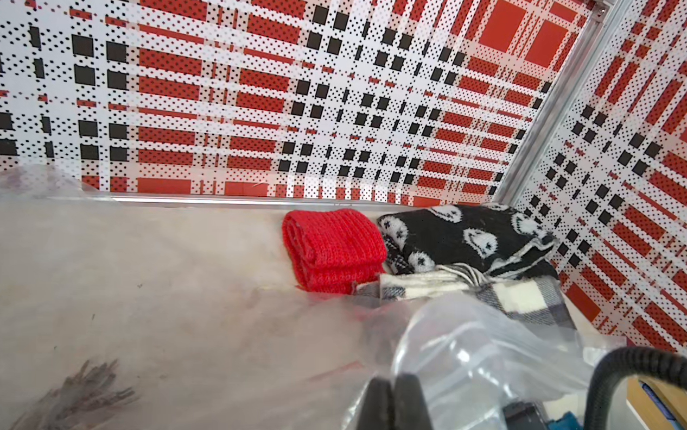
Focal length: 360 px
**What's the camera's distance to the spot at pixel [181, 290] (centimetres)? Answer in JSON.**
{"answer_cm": 43.7}

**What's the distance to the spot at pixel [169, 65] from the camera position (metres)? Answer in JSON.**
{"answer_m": 0.484}

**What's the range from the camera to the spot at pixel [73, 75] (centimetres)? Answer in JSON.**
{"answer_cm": 46.4}

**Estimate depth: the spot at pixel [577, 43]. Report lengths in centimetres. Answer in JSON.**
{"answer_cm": 64.0}

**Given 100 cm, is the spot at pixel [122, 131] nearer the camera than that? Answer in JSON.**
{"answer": true}

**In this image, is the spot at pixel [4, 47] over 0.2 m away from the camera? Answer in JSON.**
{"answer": true}

